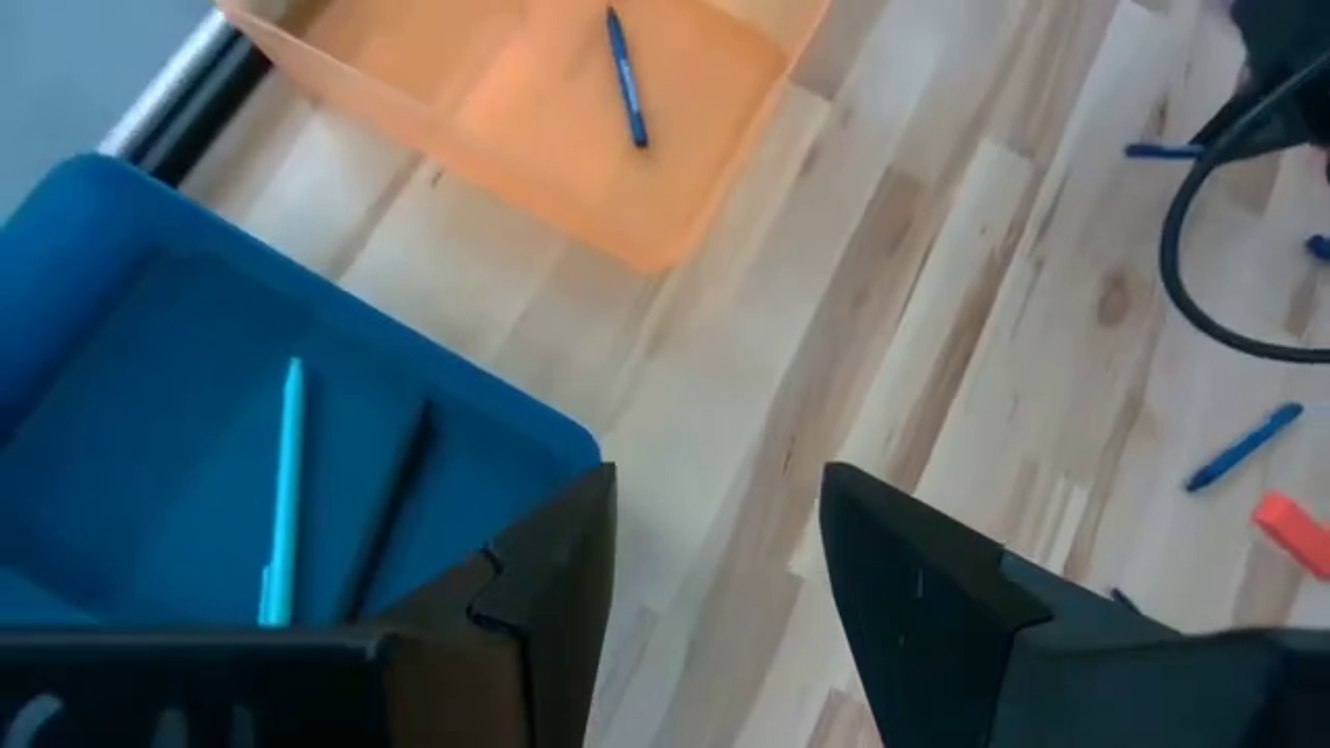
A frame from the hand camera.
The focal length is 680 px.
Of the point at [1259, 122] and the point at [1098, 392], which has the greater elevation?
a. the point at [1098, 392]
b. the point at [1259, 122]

b

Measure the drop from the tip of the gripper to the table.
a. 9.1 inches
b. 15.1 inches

a

